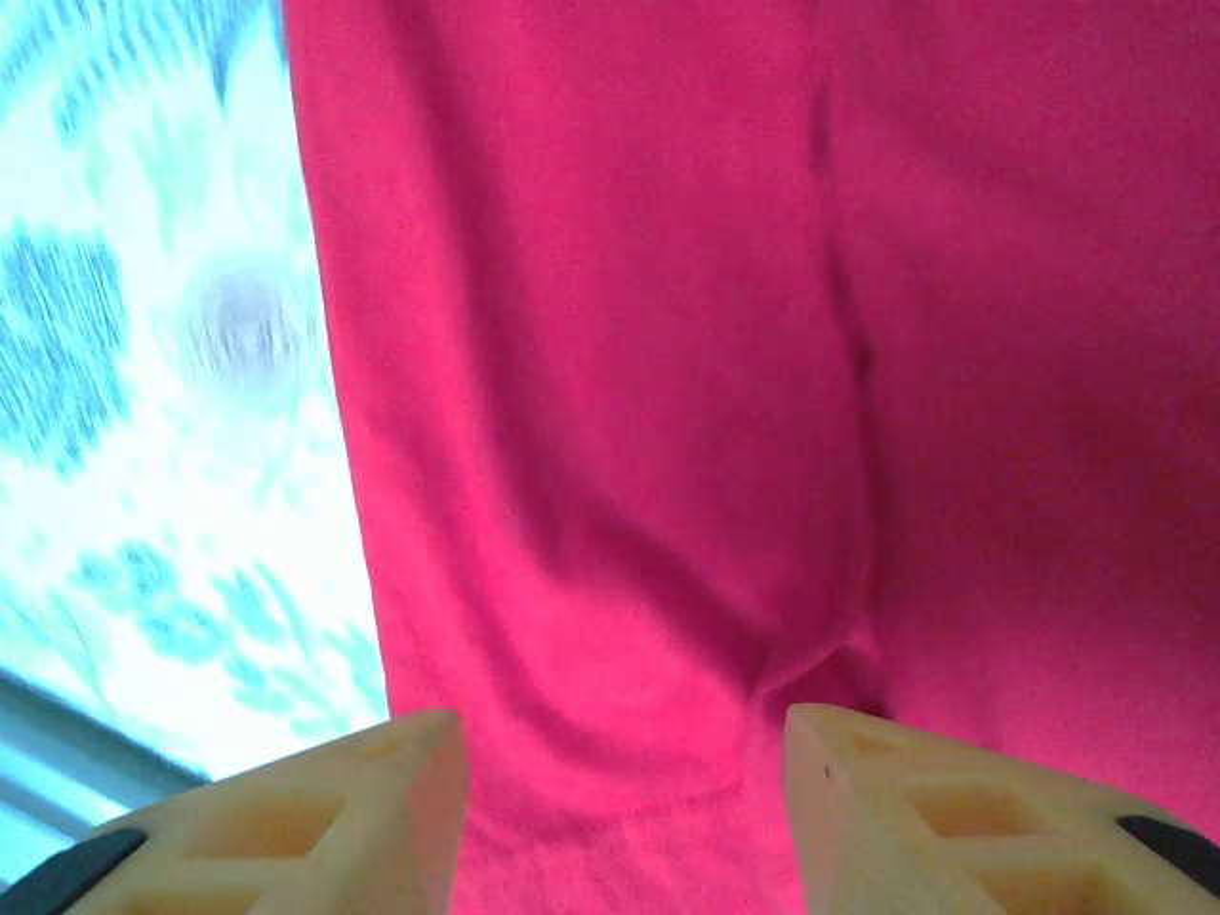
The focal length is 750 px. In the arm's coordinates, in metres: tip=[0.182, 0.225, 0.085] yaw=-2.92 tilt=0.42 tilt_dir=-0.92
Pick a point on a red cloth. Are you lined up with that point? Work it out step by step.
Red cloth: at (776, 332)
Spot straight below the gripper: (681, 601)
Offset right in the picture ≈ 0.021 m
Offset up in the picture ≈ 0.058 m
Picture right, in the arm's axes = (cos(yaw), sin(yaw)) = (cos(-2.92), sin(-2.92)) = (-0.976, -0.220)
Picture up, in the arm's axes = (-sin(yaw), cos(yaw)) = (0.220, -0.976)
Move = offset right · picture right + offset up · picture up = 0.021 · (-0.976, -0.220) + 0.058 · (0.220, -0.976) = (-0.008, -0.061) m
New position = tip + move = (0.182, 0.225) + (-0.008, -0.061) = (0.174, 0.164) m
Length of the move = √((-0.008)² + (-0.061)²) = 0.062 m
Lined up (within 0.02 m)? 0.062 ≥ 0.02, so no
